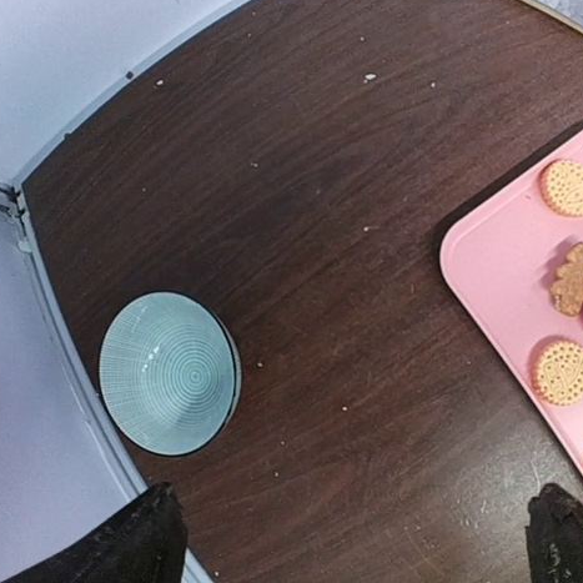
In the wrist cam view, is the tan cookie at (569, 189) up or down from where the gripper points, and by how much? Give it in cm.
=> Up: 4.3 centimeters.
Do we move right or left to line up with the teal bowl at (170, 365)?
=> Left.
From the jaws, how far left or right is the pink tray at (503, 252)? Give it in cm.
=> Right: 11.0 centimeters.
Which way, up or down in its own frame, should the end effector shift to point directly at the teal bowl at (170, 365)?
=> Down.
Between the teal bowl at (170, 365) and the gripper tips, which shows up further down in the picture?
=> The gripper tips.
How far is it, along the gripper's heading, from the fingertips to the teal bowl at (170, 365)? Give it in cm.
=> 18.0 centimeters.
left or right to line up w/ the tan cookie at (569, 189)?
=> Right.
